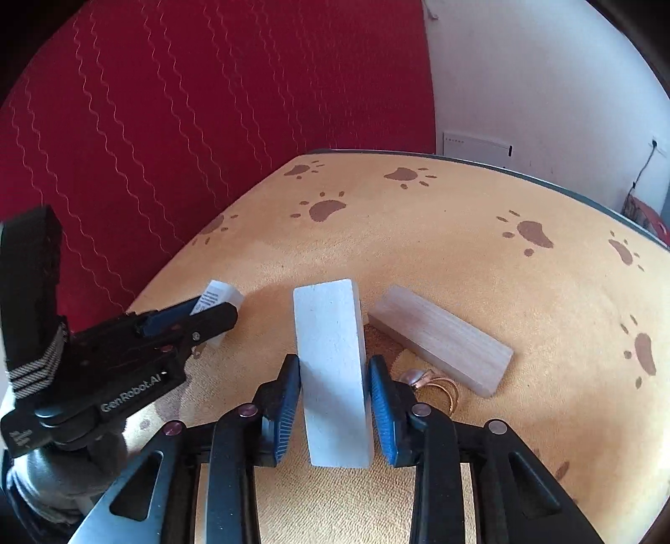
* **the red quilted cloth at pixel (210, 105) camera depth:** 0.251m.
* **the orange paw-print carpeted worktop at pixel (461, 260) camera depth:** 0.188m.
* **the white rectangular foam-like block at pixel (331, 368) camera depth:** 0.110m.
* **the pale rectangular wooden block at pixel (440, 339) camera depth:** 0.136m.
